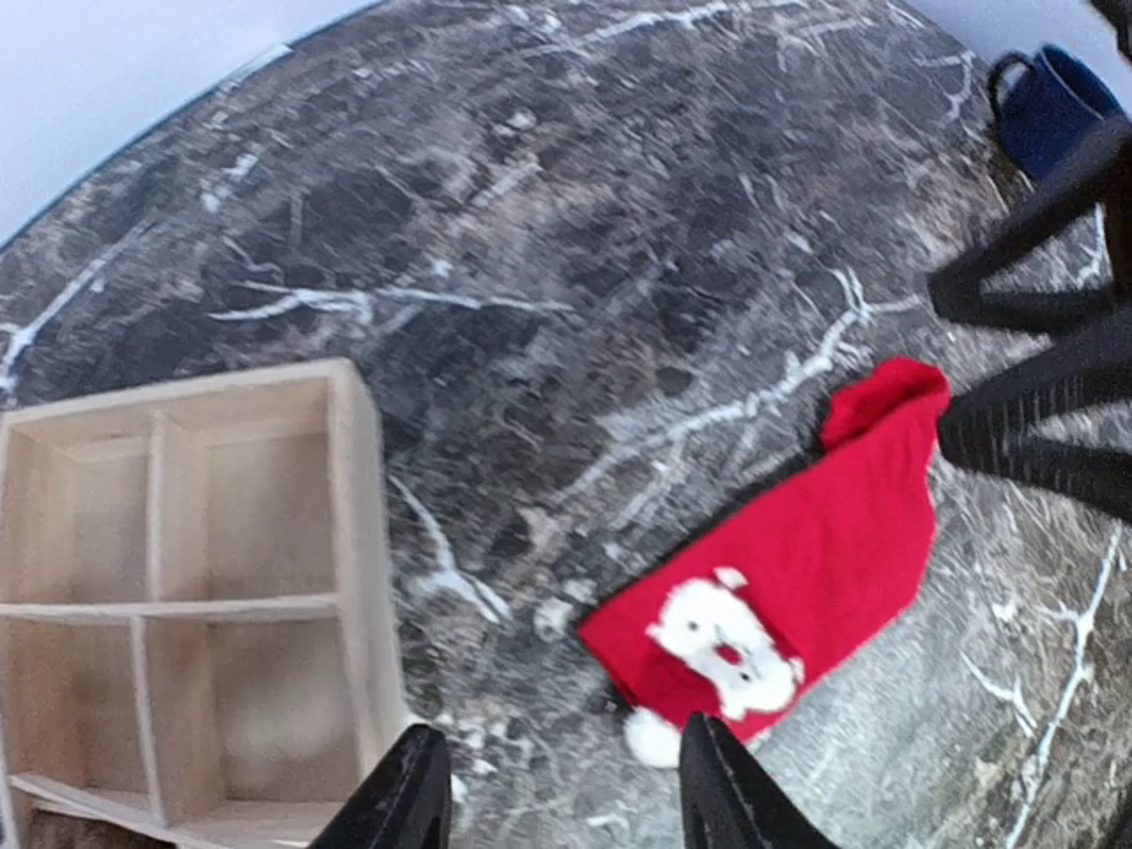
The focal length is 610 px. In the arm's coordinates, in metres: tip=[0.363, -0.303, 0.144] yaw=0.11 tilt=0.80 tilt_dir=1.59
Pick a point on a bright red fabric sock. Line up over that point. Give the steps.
Bright red fabric sock: pixel (826, 549)
Going straight down, the gripper lands at: (532, 698)
Gap right in the picture ≈ 0.119 m
Gap up in the picture ≈ 0.051 m
Picture right, in the arm's axes = (cos(yaw), sin(yaw)) = (cos(0.11), sin(0.11)) = (0.994, 0.110)
Picture up, in the arm's axes = (-sin(yaw), cos(yaw)) = (-0.110, 0.994)
Move = gap right × picture right + gap up × picture up = 0.119 × (0.994, 0.110) + 0.051 × (-0.110, 0.994) = (0.113, 0.064) m
New position = tip + move = (0.363, -0.303) + (0.113, 0.064) = (0.476, -0.239) m
Length of the move = √(0.113² + 0.064²) = 0.130 m
Lined up before moving (within 0.02 m)? 0.130 ≥ 0.02, so no
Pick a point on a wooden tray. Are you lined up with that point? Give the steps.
Wooden tray: pixel (202, 694)
Going straight down, the gripper lands at: (532, 698)
Gap right in the picture ≈ -0.125 m
Gap up in the picture ≈ -0.005 m
Picture right, in the arm's axes = (cos(yaw), sin(yaw)) = (cos(0.11), sin(0.11)) = (0.994, 0.110)
Picture up, in the arm's axes = (-sin(yaw), cos(yaw)) = (-0.110, 0.994)
Move = gap right × picture right + gap up × picture up = -0.125 × (0.994, 0.110) + (-0.005) × (-0.110, 0.994) = (-0.124, -0.019) m
New position = tip + move = (0.363, -0.303) + (-0.124, -0.019) = (0.239, -0.322) m
Length of the move = √((-0.124)² + (-0.019)²) = 0.125 m
Lined up (within 0.02 m)? 0.125 ≥ 0.02, so no
